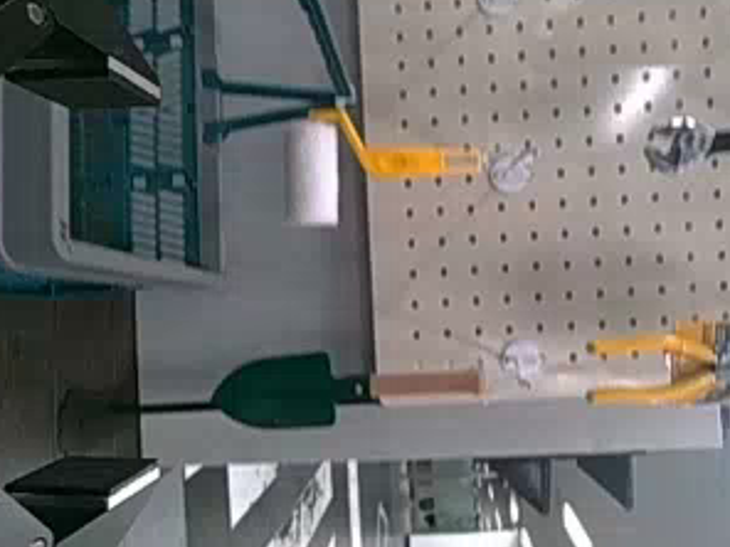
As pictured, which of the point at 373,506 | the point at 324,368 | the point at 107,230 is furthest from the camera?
the point at 373,506

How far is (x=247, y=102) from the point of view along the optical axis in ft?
1.909

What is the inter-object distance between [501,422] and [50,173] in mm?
433

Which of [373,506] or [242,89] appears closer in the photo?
[242,89]

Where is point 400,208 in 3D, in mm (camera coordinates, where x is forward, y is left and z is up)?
(514, -35, 63)

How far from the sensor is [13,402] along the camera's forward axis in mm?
422

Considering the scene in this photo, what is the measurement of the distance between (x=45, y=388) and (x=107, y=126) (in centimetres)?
22.1

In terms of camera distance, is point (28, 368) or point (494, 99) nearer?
point (28, 368)

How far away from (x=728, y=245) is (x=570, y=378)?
195 millimetres

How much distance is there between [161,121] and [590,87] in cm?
38.8

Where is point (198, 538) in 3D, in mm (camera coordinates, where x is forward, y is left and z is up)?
(2294, 700, -1127)

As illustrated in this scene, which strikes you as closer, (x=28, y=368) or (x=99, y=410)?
(x=28, y=368)

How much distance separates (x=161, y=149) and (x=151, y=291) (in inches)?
7.23

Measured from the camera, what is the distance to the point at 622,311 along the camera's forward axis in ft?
1.575

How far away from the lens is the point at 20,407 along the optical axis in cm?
42.9

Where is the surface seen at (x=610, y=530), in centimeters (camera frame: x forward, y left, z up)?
(291.3, -141.1, -148.9)

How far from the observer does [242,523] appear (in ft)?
8.944

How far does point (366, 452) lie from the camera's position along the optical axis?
21.24 inches

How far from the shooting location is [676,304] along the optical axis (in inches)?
18.66

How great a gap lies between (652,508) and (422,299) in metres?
3.047

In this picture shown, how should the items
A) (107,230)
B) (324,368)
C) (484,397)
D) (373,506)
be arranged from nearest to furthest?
(324,368)
(107,230)
(484,397)
(373,506)

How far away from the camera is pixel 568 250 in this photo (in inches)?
19.30

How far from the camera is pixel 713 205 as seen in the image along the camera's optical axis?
1.557ft
